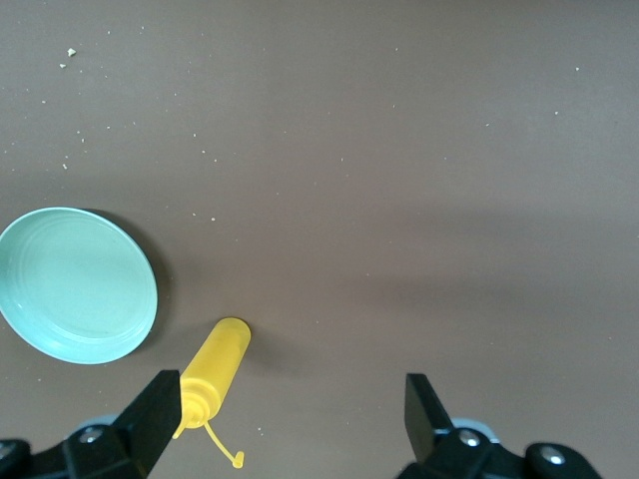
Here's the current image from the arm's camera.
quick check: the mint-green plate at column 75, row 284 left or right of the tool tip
Left.
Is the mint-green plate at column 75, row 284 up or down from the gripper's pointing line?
Down.
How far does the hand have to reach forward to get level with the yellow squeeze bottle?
20.6 centimetres.
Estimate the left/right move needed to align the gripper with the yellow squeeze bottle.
Left 9.2 centimetres.
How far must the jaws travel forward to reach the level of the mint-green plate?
31.1 centimetres.
